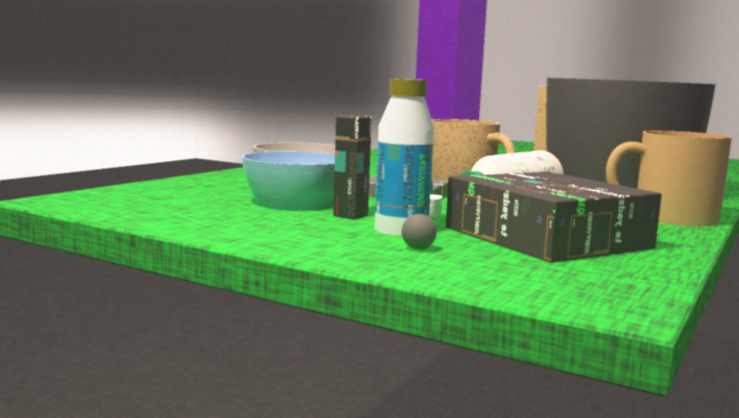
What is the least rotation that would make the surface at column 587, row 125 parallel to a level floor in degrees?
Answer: about 86 deg
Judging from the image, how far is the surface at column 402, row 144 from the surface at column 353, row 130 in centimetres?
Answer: about 7 centimetres
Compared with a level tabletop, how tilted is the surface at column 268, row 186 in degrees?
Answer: about 71 deg
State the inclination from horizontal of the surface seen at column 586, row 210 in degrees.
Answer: about 90 deg
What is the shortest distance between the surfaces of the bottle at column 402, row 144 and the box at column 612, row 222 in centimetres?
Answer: about 2 centimetres
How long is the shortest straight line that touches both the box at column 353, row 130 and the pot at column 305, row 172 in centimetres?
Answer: about 1 centimetre
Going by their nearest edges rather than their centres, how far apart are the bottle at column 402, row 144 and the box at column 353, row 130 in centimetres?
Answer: about 3 centimetres
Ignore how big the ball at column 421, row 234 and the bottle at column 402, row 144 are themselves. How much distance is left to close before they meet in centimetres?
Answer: about 3 centimetres
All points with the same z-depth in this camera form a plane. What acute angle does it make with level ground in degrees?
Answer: about 79 deg
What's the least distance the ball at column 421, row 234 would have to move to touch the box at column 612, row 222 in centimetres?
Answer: about 5 centimetres
